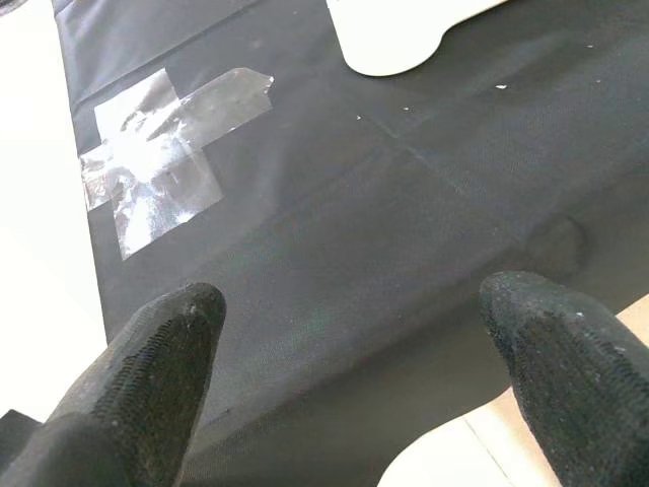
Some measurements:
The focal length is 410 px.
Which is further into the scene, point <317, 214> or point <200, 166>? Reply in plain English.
As for point <317, 214> and point <200, 166>, the farther away is point <200, 166>.
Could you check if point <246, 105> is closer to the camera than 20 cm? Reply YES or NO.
NO
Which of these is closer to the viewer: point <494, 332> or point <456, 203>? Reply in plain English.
Out of point <494, 332> and point <456, 203>, closest to the camera is point <494, 332>.
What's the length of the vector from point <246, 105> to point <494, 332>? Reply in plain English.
Taking depth into account, point <246, 105> and point <494, 332> are 24.4 cm apart.
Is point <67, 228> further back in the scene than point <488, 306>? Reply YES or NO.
YES
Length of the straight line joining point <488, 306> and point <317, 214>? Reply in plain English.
The vector from point <488, 306> to point <317, 214> has a length of 14.1 cm.
